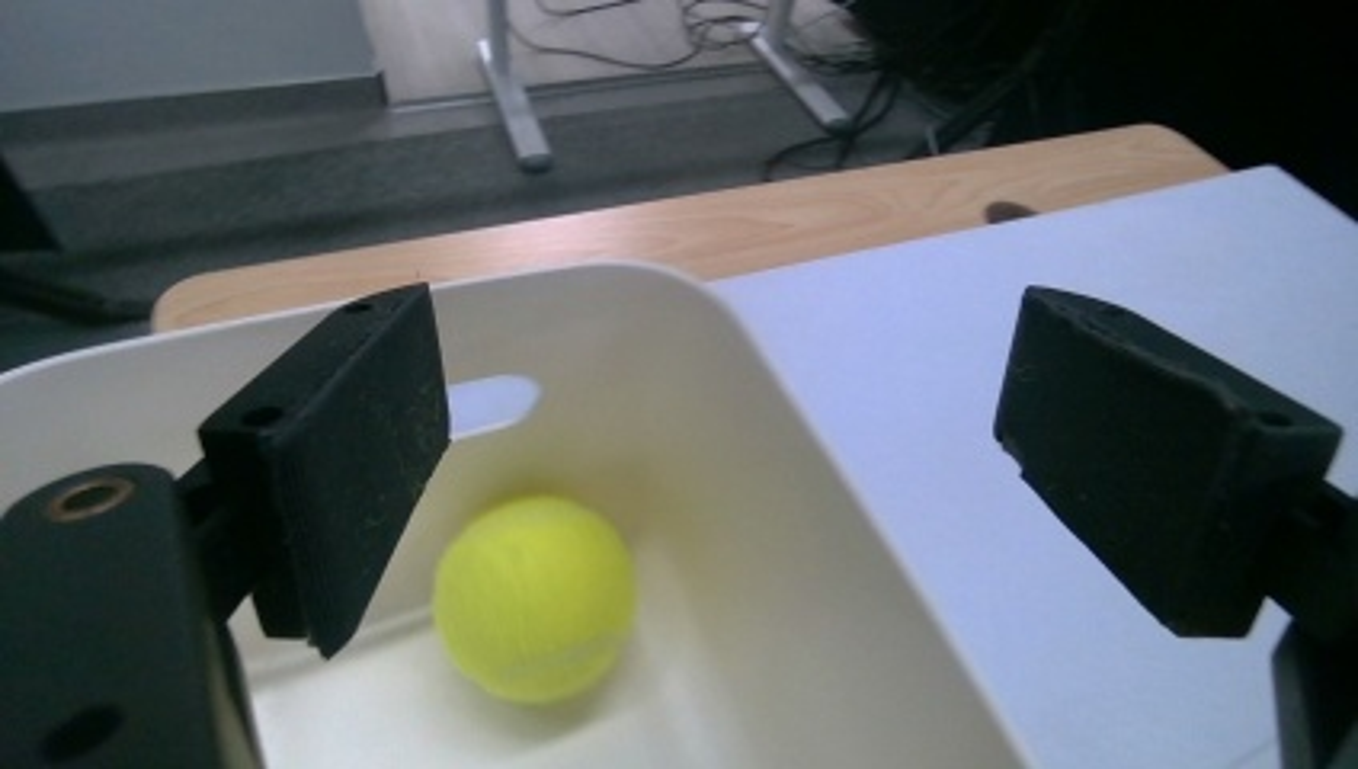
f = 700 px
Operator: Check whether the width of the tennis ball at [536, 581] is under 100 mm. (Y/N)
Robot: Y
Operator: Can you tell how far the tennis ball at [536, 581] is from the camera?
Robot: 20.9 cm
